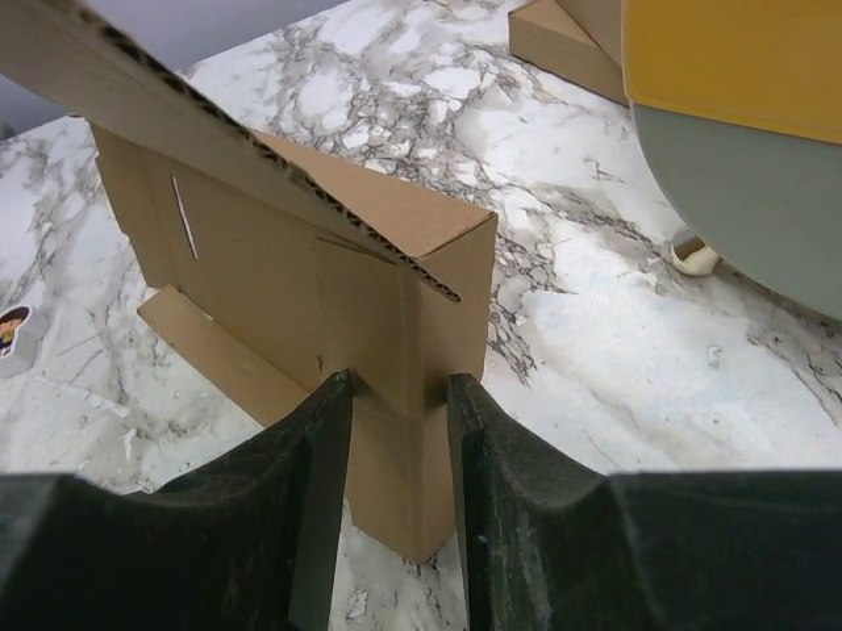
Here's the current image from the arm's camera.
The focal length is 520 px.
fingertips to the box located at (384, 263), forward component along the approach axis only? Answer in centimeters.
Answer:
Approx. 0.7cm.
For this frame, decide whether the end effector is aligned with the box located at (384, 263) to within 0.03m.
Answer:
no
